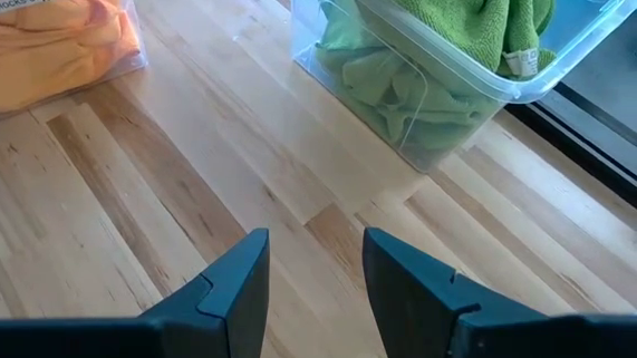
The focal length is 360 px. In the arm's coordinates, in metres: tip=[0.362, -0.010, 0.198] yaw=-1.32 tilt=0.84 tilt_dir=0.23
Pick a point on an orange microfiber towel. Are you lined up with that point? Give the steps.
Orange microfiber towel: at (3, 59)
Where the gripper would land if it went straight down: (293, 324)
Offset right in the picture ≈ -0.267 m
Offset up in the picture ≈ 0.215 m
Picture right, in the arm's axes = (cos(yaw), sin(yaw)) = (cos(-1.32), sin(-1.32)) = (0.248, -0.969)
Picture up, in the arm's axes = (-sin(yaw), cos(yaw)) = (0.969, 0.248)
Move = offset right · picture right + offset up · picture up = -0.267 · (0.248, -0.969) + 0.215 · (0.969, 0.248) = (0.142, 0.312) m
Target = tip + move = (0.362, -0.010) + (0.142, 0.312) = (0.504, 0.302) m
Length of the move = √(0.142² + 0.312²) = 0.343 m
Lined up (within 0.02 m)? 0.343 ≥ 0.02, so no
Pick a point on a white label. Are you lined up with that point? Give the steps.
White label: at (521, 59)
Where the gripper would land if it went straight down: (293, 324)
Offset right in the picture ≈ 0.174 m
Offset up in the picture ≈ 0.182 m
Picture right, in the arm's axes = (cos(yaw), sin(yaw)) = (cos(-1.32), sin(-1.32)) = (0.248, -0.969)
Picture up, in the arm's axes = (-sin(yaw), cos(yaw)) = (0.969, 0.248)
Move = offset right · picture right + offset up · picture up = 0.174 · (0.248, -0.969) + 0.182 · (0.969, 0.248) = (0.220, -0.123) m
Target = tip + move = (0.362, -0.010) + (0.220, -0.123) = (0.582, -0.133) m
Length of the move = √(0.220² + (-0.123)²) = 0.252 m
Lined up (within 0.02 m)? 0.252 ≥ 0.02, so no
